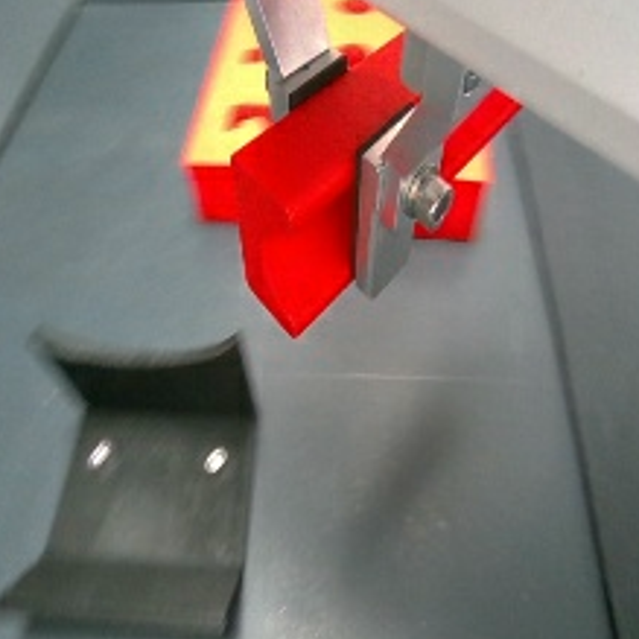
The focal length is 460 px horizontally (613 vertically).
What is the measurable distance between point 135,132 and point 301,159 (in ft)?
1.262

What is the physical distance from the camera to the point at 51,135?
0.453 meters

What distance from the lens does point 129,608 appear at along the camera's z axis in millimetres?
228

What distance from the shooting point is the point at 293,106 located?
0.139 meters

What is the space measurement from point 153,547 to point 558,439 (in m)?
0.258

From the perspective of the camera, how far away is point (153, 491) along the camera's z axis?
0.283 m

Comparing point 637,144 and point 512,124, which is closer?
point 637,144

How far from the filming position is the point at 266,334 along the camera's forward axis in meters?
0.338

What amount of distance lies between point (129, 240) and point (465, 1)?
1.206ft

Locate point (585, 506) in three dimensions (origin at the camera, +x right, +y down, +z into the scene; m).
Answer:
(0.162, 0.085, 0.273)

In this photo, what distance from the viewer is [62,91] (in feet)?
1.590

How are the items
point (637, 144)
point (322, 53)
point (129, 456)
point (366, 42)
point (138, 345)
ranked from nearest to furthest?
point (637, 144) < point (322, 53) < point (129, 456) < point (138, 345) < point (366, 42)

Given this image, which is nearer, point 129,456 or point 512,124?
point 129,456

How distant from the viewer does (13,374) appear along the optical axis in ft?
1.091

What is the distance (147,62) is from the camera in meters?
0.502

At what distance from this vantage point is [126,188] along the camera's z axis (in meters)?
0.415

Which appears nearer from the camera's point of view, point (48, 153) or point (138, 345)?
point (138, 345)

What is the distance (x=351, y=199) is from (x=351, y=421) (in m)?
0.182

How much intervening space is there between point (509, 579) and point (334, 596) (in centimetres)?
10.0

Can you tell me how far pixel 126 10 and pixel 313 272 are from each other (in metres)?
0.543

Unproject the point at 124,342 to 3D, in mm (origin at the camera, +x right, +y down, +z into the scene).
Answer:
(-146, 13, 341)

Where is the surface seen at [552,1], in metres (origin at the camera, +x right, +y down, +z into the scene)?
(0.031, -0.032, 0.059)

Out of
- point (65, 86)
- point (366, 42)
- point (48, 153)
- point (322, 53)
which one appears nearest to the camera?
point (322, 53)
